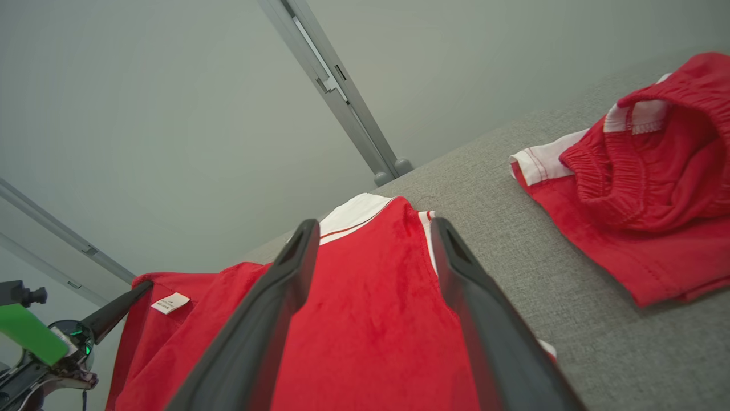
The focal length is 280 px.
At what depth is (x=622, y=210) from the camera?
14.2 centimetres

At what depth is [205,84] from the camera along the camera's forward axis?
21.85 inches

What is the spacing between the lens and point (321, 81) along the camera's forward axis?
0.551 meters

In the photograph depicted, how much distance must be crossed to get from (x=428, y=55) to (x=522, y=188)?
0.387 metres

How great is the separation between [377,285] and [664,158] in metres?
0.201

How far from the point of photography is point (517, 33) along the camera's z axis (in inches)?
19.09

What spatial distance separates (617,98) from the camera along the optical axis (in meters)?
0.263

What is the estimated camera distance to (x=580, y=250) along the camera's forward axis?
0.167 metres

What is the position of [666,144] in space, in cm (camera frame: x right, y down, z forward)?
(18.1, -3.5, 16.0)

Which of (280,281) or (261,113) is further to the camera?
(261,113)

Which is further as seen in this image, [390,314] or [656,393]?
[390,314]

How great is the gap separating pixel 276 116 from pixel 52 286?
0.817 meters

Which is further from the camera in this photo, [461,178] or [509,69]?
[509,69]

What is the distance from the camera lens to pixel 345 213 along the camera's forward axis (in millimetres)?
333

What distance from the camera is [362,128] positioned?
60.0 cm

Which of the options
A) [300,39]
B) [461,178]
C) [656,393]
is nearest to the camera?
[656,393]

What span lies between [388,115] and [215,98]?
356 mm

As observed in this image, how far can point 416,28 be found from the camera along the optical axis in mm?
491

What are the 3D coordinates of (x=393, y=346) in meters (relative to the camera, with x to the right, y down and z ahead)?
(0.018, 0.092, 0.180)

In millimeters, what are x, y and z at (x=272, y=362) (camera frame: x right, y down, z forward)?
(-22, 38, 67)

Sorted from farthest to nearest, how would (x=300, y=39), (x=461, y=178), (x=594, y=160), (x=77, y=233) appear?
(x=77, y=233) > (x=300, y=39) > (x=461, y=178) > (x=594, y=160)

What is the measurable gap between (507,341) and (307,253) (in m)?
0.060

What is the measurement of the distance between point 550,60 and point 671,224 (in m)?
0.497
